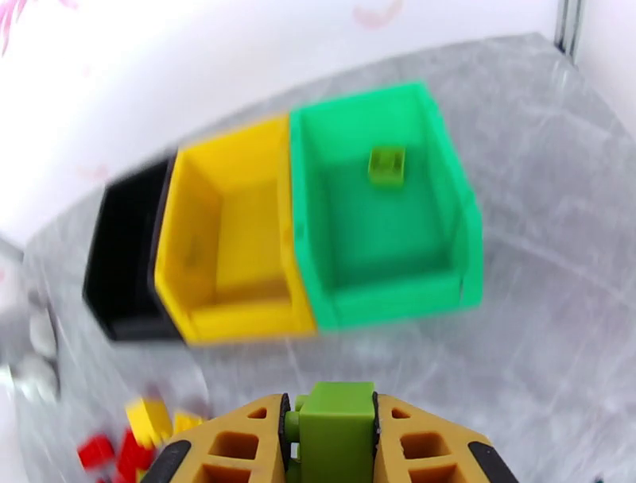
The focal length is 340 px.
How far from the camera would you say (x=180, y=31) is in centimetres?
29.9

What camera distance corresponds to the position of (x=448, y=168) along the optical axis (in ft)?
0.695

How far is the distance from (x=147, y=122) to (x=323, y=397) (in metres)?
0.460

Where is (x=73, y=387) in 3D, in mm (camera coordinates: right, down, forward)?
(-354, 200, 326)

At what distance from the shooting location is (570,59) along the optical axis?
0.340 m

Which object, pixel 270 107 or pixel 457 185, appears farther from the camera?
pixel 270 107

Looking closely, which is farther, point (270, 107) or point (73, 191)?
point (73, 191)

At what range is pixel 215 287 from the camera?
31.0cm

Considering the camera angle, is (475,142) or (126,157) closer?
(475,142)

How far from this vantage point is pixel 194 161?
12.14 inches

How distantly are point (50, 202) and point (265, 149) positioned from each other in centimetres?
49.9

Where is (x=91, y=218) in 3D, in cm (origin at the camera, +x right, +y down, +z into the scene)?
(-38.6, -4.2, 44.5)

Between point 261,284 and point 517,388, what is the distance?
23.7cm

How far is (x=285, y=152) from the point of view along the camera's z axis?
25.7 centimetres

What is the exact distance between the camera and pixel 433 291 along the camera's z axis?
8.62 inches

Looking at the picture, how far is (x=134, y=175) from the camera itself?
314 millimetres

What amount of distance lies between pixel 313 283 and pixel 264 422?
0.150 metres

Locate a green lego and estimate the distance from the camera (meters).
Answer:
[333,421], 0.070 meters
